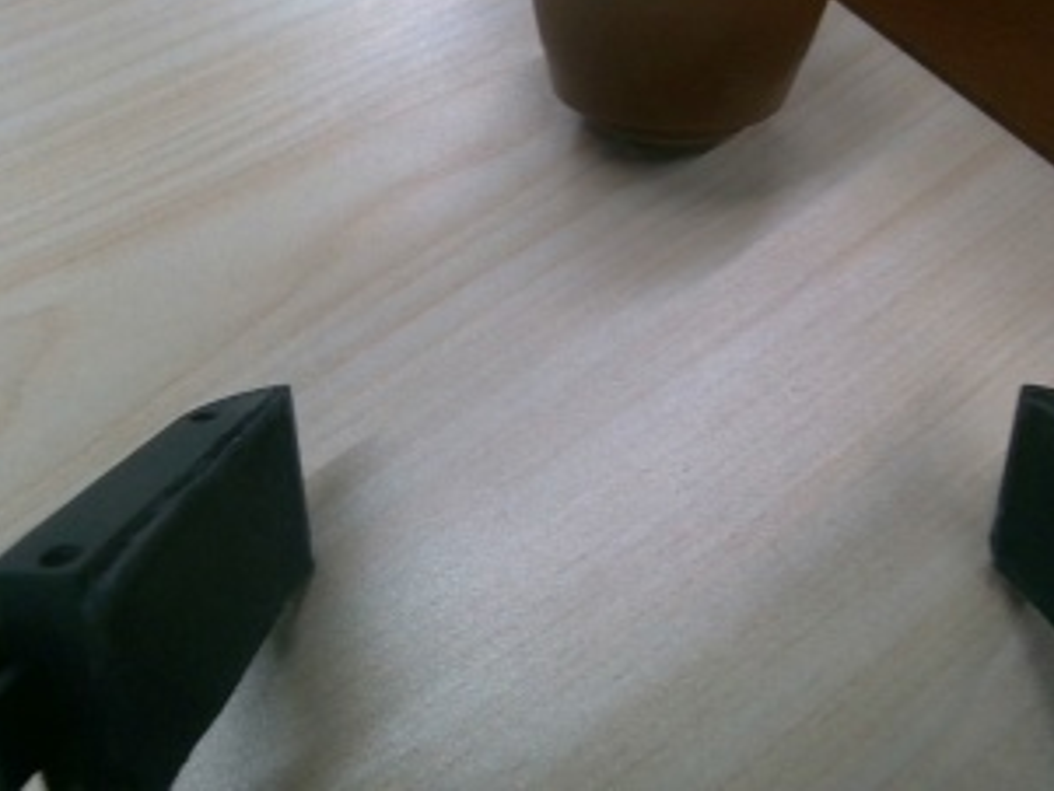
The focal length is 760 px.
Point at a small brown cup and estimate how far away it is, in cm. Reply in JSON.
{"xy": [677, 29], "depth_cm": 10.0}
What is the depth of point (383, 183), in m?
0.129
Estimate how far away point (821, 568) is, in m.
0.100
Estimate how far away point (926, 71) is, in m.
0.141
